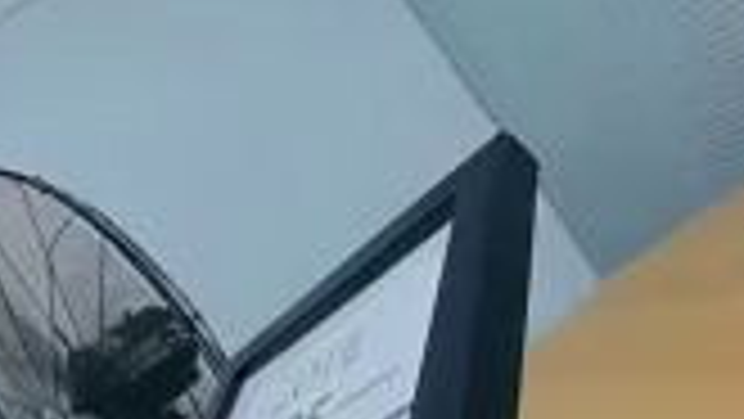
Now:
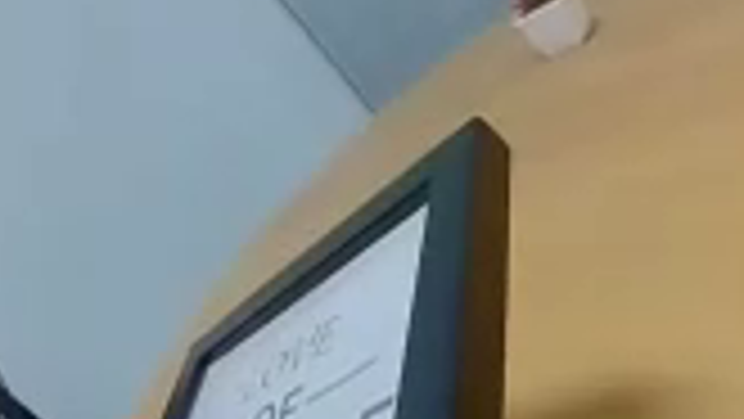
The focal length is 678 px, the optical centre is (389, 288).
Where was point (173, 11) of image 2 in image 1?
[400, 134]
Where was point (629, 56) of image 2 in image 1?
out of view
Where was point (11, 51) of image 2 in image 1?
[249, 156]
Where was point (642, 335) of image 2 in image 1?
out of view
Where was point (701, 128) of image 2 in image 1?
out of view
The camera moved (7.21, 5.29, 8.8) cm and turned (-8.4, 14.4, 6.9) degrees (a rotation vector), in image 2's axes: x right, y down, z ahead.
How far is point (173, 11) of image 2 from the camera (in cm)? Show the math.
In image 1: (400, 134)
Lens distortion: too large to triangulate
Depth ≈ 175.3 cm
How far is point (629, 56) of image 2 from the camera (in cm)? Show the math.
In image 1: out of view, so can't triangulate
Depth ≈ 47.6 cm
